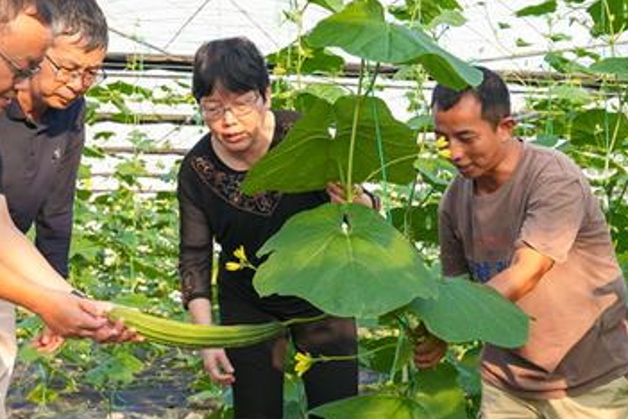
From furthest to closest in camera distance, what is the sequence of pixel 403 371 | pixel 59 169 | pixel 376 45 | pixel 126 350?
pixel 126 350 > pixel 59 169 > pixel 403 371 > pixel 376 45

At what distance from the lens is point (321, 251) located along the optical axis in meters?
1.97

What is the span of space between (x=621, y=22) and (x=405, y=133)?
4.81 ft

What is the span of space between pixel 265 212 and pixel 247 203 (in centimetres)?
6

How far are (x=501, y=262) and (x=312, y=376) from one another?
610 mm

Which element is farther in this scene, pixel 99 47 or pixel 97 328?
pixel 99 47

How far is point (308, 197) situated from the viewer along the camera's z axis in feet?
10.6

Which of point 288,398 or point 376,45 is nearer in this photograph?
point 376,45

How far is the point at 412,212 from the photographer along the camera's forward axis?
370 centimetres

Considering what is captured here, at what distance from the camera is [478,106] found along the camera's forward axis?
281cm

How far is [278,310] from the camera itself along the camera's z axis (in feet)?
10.6

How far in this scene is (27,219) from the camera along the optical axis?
3505 millimetres

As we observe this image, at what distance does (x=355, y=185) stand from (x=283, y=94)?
86.9 inches

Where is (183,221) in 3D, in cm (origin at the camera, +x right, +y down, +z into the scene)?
(-38, 3, 338)

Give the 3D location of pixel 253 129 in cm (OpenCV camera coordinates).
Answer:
(-16, -21, 308)

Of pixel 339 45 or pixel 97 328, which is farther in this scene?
pixel 97 328

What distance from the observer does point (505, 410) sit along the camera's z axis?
2.99 metres

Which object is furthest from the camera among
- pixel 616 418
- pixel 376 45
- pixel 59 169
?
pixel 59 169

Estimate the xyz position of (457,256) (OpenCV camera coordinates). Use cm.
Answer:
(39, 13, 318)

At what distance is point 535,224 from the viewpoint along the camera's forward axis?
276cm

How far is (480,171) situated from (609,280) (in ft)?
1.40

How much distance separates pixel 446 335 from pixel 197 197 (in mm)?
1569

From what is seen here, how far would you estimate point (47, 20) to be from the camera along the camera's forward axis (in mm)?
2440
